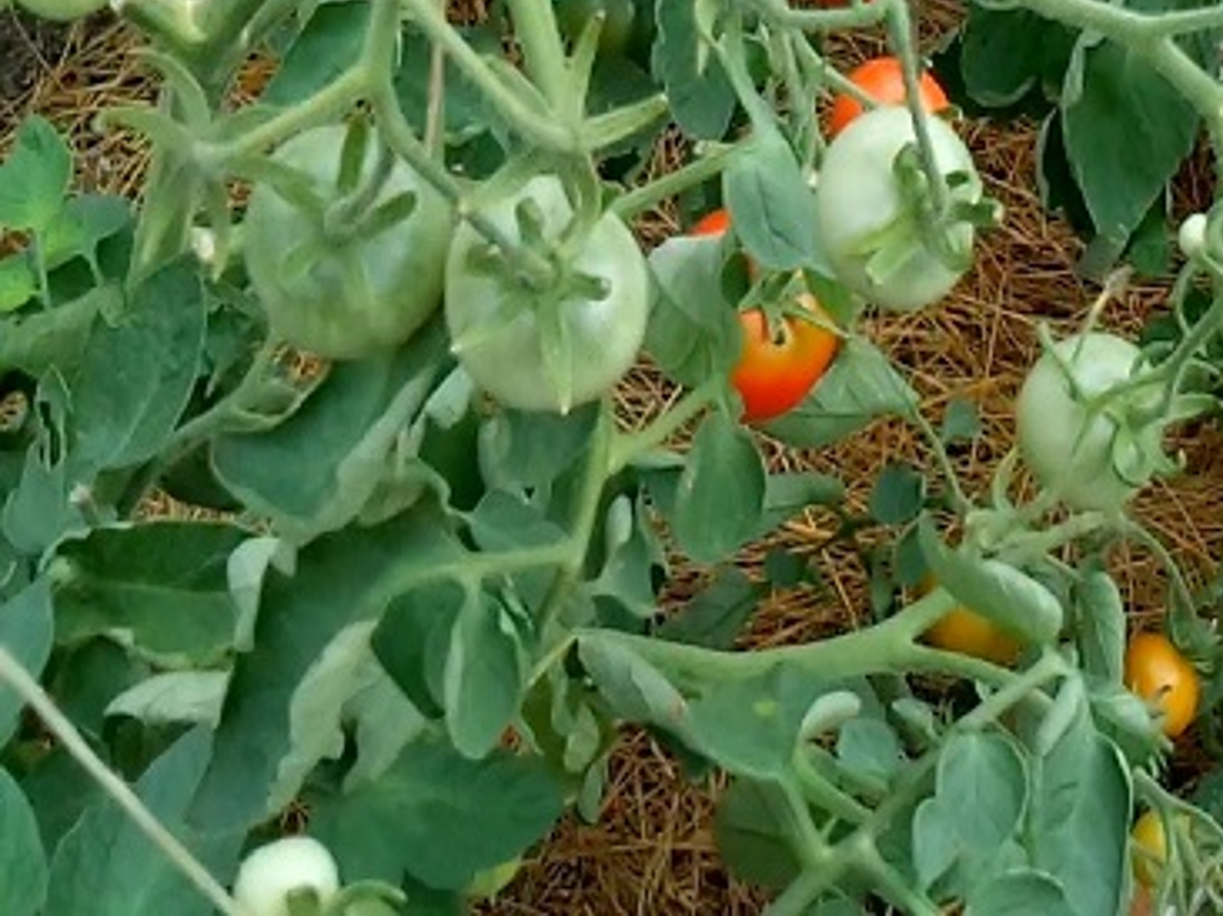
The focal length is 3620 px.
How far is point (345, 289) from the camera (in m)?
0.88
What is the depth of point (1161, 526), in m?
1.83
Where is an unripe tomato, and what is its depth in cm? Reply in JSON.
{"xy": [345, 245], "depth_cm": 87.7}
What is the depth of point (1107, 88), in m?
1.28
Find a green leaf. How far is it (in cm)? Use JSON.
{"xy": [309, 663], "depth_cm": 94.7}
